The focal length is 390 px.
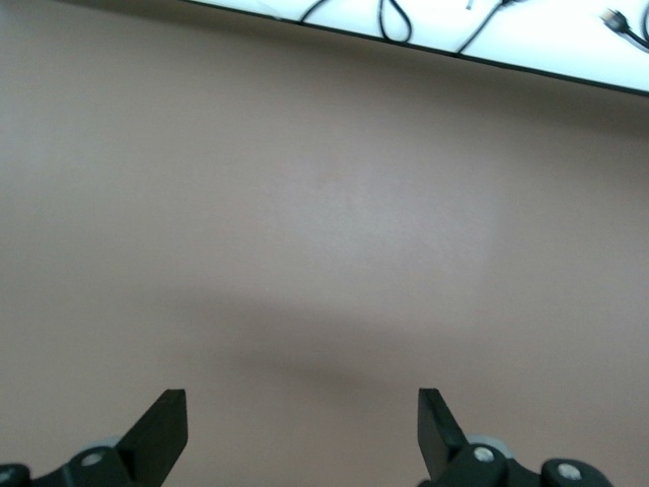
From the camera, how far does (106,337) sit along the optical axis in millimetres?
527

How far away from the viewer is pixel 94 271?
52.9 cm

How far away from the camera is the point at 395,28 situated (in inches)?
20.74

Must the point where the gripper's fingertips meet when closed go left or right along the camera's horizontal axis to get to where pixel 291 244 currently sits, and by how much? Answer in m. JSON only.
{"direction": "left", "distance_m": 0.037}

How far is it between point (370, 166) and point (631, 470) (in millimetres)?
515

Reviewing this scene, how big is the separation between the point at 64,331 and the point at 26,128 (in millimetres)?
283

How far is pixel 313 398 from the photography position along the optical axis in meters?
0.52

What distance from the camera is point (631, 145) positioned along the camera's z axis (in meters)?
0.51

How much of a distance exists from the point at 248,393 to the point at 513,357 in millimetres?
351

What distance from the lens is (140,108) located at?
53.0 cm

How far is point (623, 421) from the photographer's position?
50.4 cm

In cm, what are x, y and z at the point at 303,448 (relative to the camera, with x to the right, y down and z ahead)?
(-3.2, 26.5, 51.6)

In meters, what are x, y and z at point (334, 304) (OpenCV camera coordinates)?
(0.009, 0.075, 0.518)

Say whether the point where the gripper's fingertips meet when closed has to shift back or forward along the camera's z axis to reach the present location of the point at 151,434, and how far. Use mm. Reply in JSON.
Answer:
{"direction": "back", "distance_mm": 44}

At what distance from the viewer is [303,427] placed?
51.7 centimetres

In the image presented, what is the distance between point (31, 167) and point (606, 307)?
2.599ft

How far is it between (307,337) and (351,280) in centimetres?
9.4

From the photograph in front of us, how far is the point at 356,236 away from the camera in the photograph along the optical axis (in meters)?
0.52

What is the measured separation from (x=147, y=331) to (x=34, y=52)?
0.41 m

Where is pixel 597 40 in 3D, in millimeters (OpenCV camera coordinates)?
(360, -277, 520)

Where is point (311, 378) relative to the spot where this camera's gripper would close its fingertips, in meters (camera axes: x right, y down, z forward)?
(-0.011, 0.110, 0.353)

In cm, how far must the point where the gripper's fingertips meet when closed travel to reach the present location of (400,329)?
36.9
